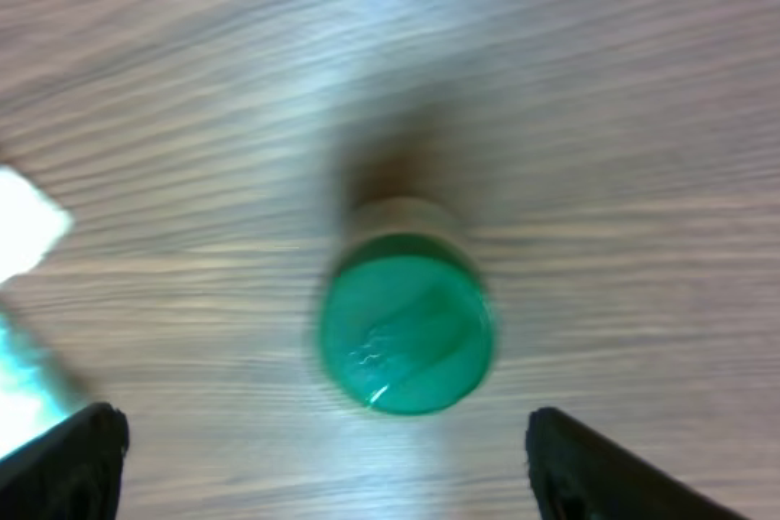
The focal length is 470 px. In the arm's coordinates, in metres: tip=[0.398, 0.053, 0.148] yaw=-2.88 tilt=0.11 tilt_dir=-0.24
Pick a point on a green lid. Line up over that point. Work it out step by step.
Green lid: pixel (406, 334)
Going straight down, the gripper lands at: (358, 284)
Offset right in the image ≈ 0.017 m
Offset up in the image ≈ -0.017 m
Image right, in the arm's axes = (cos(yaw), sin(yaw)) = (cos(-2.88), sin(-2.88)) = (-0.966, -0.259)
Image up, in the arm's axes = (-sin(yaw), cos(yaw)) = (0.259, -0.966)
Move = offset right × image right + offset up × image up = 0.017 × (-0.966, -0.259) + (-0.017) × (0.259, -0.966) = (-0.021, 0.012) m
Goal = tip + move = (0.398, 0.053) + (-0.021, 0.012) = (0.377, 0.065) m
Distance to move = √((-0.021)² + 0.012²) = 0.024 m
Lined up already (within 0.02 m)? 0.024 ≥ 0.02, so no
